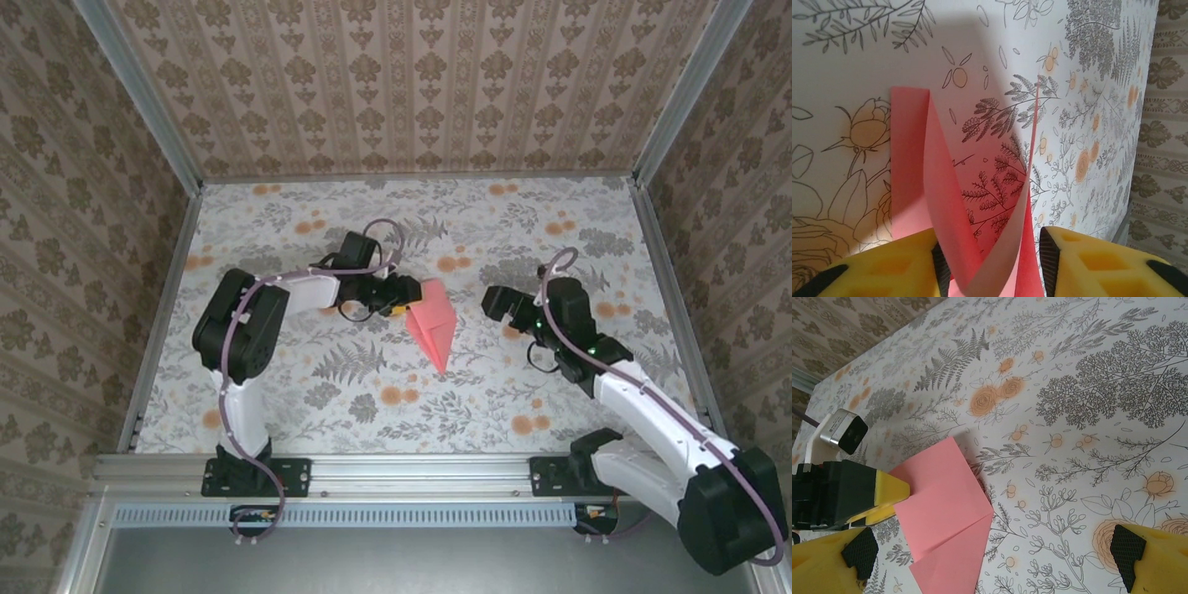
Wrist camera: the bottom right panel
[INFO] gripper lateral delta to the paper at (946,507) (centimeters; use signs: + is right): -5
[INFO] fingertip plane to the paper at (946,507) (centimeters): 14
